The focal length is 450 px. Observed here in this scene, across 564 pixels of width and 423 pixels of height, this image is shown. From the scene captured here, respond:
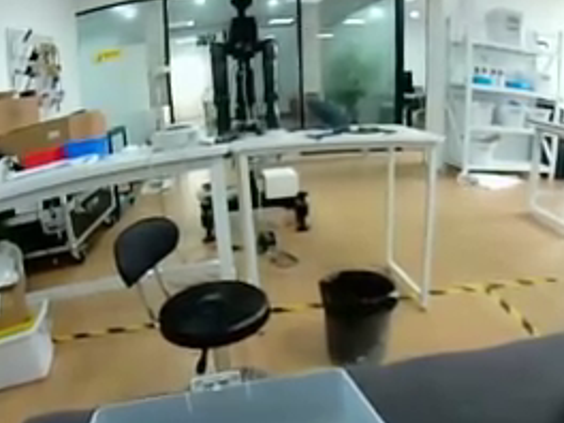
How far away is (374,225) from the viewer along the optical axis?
297.6cm

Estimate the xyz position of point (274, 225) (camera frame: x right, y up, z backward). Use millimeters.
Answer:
(-50, -94, -3082)

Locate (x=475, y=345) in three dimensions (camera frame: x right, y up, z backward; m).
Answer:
(0.740, -0.486, -1.567)

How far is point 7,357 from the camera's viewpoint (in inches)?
57.08

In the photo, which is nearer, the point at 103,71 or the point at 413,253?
the point at 413,253

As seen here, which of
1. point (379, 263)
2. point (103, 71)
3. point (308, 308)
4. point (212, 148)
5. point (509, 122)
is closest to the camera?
point (212, 148)

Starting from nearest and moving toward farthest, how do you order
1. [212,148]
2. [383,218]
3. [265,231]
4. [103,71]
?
[212,148]
[265,231]
[383,218]
[103,71]

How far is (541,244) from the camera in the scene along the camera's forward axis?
256.7 centimetres

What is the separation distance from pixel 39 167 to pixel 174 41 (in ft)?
13.980

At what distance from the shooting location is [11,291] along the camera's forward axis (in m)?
1.505

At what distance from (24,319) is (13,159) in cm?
66.1

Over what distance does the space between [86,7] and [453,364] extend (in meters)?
6.063

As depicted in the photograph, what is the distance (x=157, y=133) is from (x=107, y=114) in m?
4.284

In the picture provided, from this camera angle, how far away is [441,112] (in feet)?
15.103

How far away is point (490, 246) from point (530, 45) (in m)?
2.973

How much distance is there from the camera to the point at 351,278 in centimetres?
157.7

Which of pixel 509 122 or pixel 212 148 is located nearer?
pixel 212 148

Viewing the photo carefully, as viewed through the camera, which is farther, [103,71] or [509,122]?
[103,71]

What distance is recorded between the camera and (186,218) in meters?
3.407

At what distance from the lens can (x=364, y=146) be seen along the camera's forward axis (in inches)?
61.65

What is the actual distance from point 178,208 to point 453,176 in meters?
2.642

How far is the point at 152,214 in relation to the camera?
364.5 cm

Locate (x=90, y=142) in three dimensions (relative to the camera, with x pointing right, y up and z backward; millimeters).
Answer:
(-737, 309, -1663)
